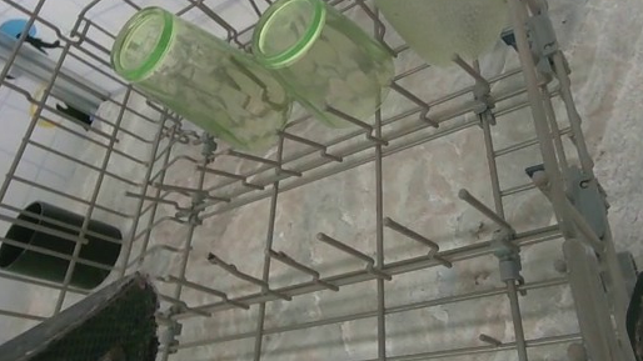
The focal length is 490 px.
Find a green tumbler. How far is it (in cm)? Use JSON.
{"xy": [323, 58], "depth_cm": 34.9}
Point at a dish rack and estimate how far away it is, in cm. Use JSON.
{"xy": [365, 317], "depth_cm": 35.5}
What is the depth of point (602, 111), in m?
0.33
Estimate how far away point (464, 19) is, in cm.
32.5
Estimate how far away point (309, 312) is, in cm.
38.6
